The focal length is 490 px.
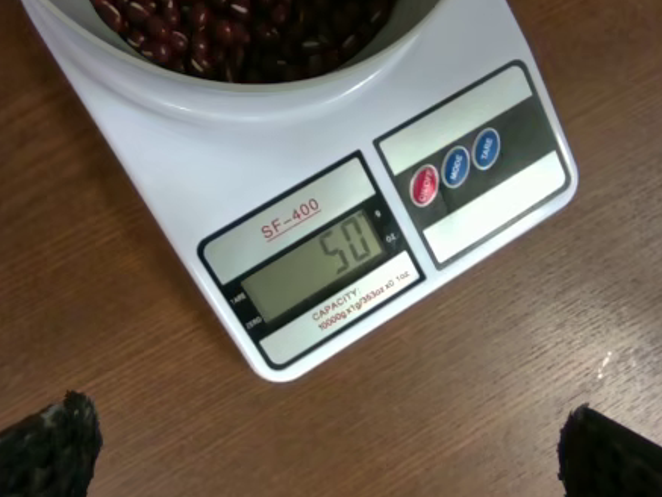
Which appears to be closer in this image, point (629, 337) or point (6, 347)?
point (6, 347)

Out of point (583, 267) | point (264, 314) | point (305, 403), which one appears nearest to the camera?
point (264, 314)

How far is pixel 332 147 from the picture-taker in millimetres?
175

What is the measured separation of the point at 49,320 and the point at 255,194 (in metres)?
0.090

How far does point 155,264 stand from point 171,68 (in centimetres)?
7.3

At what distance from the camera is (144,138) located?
164 millimetres

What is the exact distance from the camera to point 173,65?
18.3cm

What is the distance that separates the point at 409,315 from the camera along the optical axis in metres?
0.205

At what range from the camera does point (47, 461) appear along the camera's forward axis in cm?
7.8

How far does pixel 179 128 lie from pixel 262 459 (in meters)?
0.130

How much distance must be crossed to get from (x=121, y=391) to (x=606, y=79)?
0.243 m

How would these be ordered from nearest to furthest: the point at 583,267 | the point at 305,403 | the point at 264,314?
the point at 264,314
the point at 305,403
the point at 583,267

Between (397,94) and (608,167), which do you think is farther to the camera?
(608,167)

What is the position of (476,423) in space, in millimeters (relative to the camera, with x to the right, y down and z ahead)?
(63, 76, 210)

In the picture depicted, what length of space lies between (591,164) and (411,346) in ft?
0.377

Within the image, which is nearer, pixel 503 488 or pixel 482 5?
pixel 482 5

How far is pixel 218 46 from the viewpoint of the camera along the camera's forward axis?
0.186 meters

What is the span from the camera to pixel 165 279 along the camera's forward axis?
0.618ft

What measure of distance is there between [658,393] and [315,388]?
0.162m

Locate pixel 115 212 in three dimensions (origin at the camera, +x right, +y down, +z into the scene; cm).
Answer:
(-8.0, -1.3, 18.5)

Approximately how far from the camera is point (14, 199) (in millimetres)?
180

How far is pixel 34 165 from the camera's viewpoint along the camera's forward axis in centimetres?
18.1

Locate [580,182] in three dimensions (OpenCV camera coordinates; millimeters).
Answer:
(111, -29, 217)
